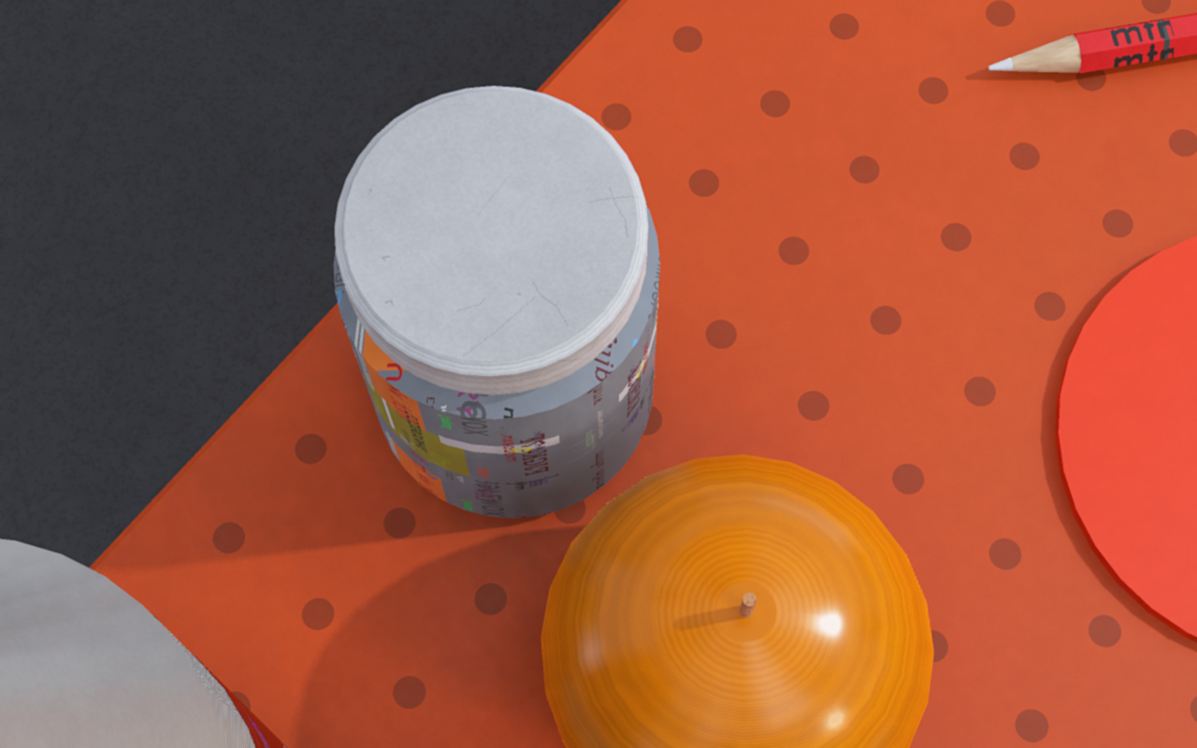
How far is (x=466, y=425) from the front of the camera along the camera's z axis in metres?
0.395

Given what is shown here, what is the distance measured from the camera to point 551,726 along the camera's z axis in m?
0.450

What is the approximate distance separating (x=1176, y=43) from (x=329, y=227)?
38.25 inches

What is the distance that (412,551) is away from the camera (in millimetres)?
463

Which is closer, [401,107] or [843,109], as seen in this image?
[843,109]

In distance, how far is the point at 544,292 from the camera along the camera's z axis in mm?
376

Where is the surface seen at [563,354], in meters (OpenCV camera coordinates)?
(-0.006, -0.003, 0.374)

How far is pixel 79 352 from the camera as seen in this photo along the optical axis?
1381mm

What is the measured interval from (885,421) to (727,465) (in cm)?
7.6

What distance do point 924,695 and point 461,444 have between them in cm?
10.4

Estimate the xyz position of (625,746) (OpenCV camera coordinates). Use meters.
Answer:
(0.005, 0.071, 0.389)

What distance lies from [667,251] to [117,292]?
3.188 ft

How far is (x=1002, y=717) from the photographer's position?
0.450m

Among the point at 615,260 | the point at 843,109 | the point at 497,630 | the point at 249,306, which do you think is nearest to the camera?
the point at 615,260

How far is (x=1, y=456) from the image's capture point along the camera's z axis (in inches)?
53.46

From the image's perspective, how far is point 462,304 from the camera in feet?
1.233

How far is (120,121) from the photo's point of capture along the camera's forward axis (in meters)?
1.436

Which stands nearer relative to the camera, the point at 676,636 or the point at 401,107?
the point at 676,636

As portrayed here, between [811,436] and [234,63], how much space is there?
3.451 ft

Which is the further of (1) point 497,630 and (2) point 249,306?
(2) point 249,306

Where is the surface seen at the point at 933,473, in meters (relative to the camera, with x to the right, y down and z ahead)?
(0.076, 0.023, 0.468)

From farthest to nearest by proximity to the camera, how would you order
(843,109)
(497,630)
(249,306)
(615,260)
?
(249,306), (843,109), (497,630), (615,260)

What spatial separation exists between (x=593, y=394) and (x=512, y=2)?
1103mm
